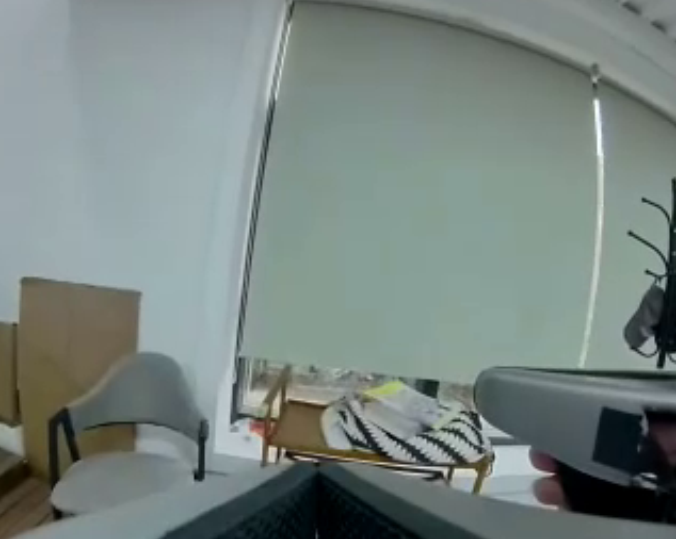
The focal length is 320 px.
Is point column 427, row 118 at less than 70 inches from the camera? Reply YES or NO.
YES
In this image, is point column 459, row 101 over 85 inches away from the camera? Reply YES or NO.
NO
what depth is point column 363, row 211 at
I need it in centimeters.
About 137.6 centimeters
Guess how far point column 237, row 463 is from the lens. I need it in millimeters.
About 1118 millimeters
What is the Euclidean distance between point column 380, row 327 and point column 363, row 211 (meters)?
About 0.500 meters
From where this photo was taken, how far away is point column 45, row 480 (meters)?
About 0.922 meters
